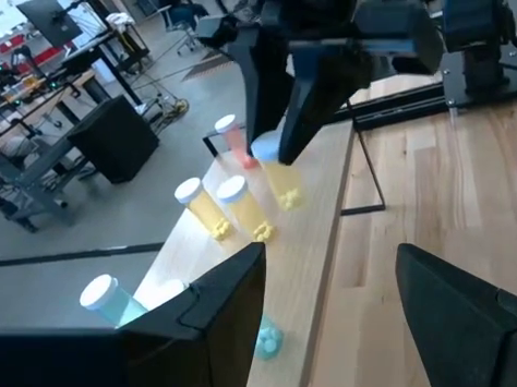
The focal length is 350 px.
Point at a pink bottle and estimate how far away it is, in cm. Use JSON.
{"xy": [227, 127], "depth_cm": 39.2}
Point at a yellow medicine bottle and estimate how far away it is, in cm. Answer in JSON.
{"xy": [192, 195], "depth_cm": 31.2}
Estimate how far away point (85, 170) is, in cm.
339.3
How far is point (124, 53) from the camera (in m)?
4.669
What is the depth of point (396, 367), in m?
0.336
